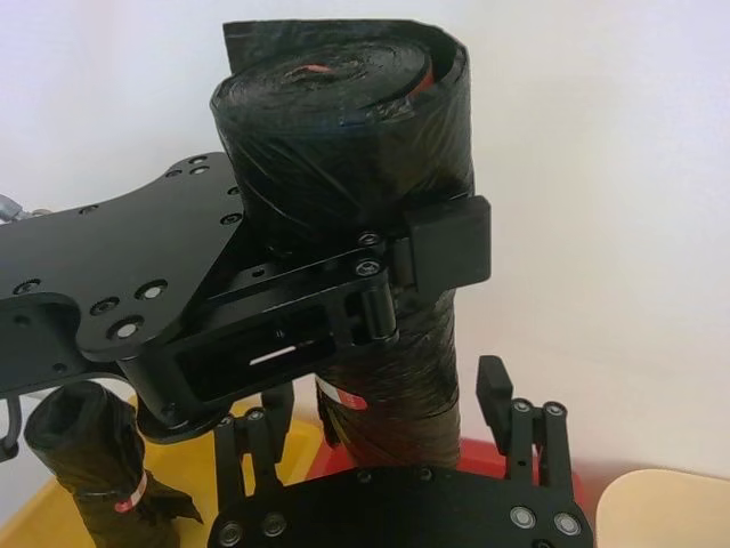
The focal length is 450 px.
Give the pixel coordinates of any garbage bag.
(355,150)
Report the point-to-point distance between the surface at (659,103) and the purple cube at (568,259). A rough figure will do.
Not in view
